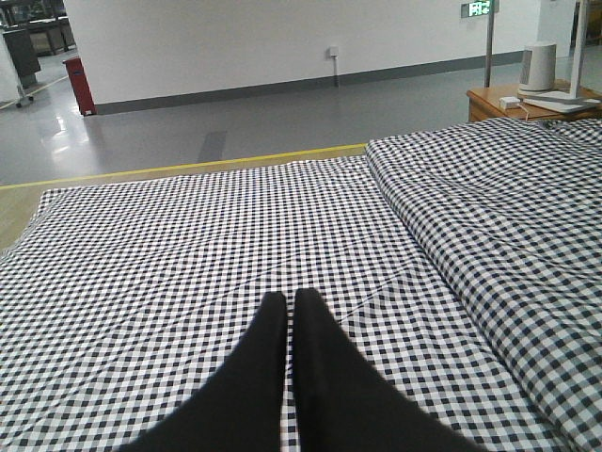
Q1. i need the depth for point <132, 266>
(a) 366 centimetres
(b) 103 centimetres
(c) 689 centimetres
(d) 194 centimetres
A1. b

Q2. From where the camera sits, does point <597, 339> lie nearer than point <471, 126>?
(a) No
(b) Yes
A2. b

Q3. Depth of point <192, 128> minus depth of point <156, 248>?
(a) 573 centimetres
(b) 1115 centimetres
(c) 294 centimetres
(d) 151 centimetres
A3. c

